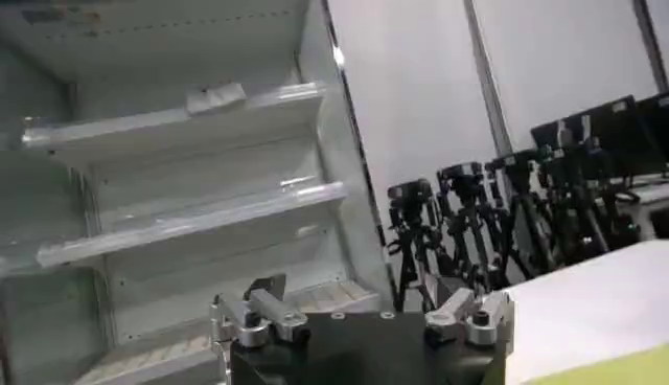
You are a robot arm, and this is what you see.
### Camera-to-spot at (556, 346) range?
Somewhere near 0.42 meters.

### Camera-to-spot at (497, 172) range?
Somewhere near 1.61 meters.

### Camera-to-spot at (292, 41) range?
Somewhere near 1.43 meters.

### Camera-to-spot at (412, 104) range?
Somewhere near 1.84 meters.

